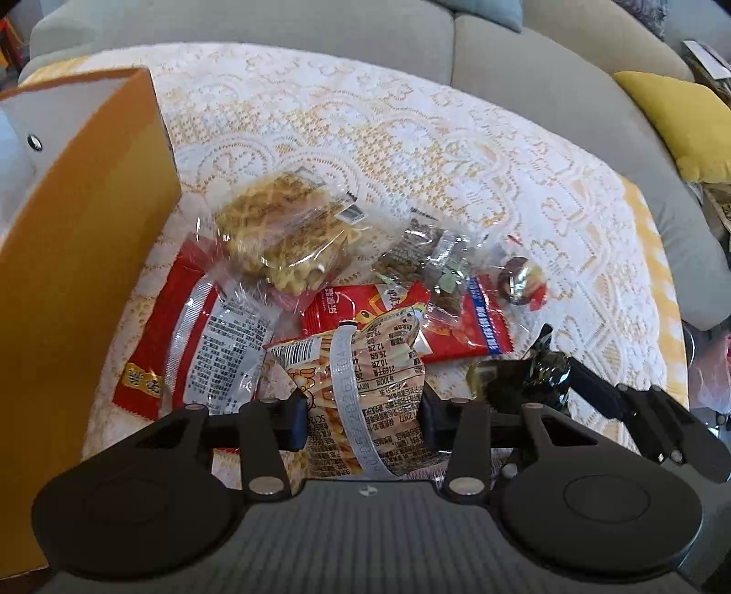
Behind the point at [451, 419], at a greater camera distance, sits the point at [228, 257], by 0.085 metres.
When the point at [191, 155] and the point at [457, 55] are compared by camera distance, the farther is the point at [457, 55].
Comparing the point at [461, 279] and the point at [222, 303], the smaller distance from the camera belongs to the point at [222, 303].
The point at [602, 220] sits 0.325 metres from the camera.
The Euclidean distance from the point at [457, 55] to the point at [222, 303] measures 0.559 metres.
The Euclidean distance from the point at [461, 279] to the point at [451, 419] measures 0.135 metres.
